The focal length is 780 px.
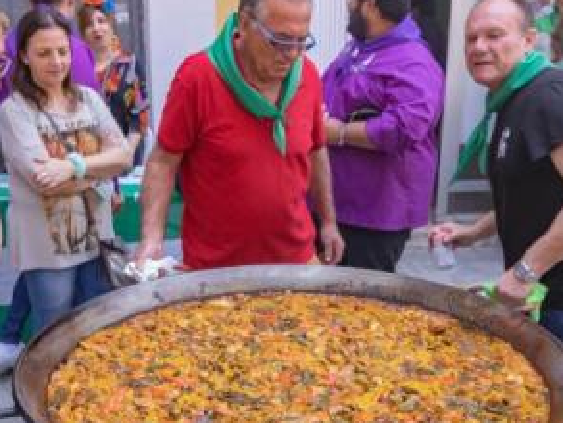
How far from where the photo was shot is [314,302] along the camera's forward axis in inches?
116

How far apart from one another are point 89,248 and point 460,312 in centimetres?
202

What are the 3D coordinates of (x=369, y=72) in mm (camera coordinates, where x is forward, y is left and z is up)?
(4022, -451, 713)

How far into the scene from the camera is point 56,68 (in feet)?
12.2

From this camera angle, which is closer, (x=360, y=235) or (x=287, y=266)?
(x=287, y=266)

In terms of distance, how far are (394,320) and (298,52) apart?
3.51ft

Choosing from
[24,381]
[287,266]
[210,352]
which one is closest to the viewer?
[24,381]

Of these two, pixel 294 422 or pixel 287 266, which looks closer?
pixel 294 422

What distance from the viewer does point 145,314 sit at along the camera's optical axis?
2.77 metres

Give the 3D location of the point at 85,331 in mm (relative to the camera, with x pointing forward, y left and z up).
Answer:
(2583, 652, -399)

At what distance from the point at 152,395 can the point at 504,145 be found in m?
1.54

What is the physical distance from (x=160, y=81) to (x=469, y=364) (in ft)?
14.7

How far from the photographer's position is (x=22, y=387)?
2066 millimetres

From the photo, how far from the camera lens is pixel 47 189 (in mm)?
3696

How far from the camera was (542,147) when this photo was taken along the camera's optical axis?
2.70m

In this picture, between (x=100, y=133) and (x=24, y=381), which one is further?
(x=100, y=133)

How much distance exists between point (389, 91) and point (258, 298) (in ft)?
4.79

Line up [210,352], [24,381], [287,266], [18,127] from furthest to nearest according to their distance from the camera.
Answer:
[18,127] > [287,266] > [210,352] > [24,381]

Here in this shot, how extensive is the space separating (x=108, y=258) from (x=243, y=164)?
1038mm

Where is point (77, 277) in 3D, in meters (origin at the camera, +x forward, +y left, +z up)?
(4.07, 1.07, -0.35)

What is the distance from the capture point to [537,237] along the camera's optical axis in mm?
2916

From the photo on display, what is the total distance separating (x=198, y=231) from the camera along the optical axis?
328cm

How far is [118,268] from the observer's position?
350 centimetres
